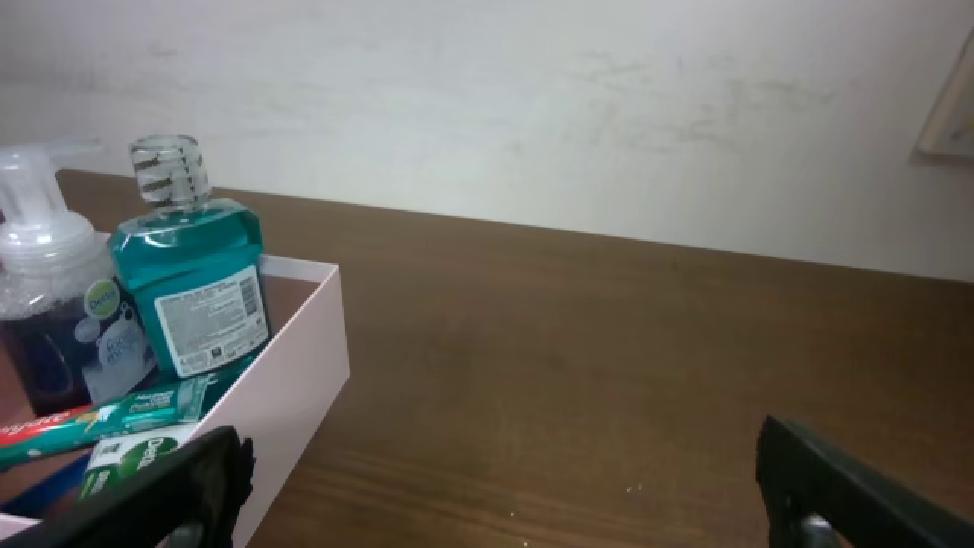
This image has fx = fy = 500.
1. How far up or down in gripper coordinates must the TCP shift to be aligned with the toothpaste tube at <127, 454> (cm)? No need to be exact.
down 12 centimetres
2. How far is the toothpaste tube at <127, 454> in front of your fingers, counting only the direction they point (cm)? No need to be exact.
12 centimetres
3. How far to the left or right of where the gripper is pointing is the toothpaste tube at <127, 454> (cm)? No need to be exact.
left 19 centimetres
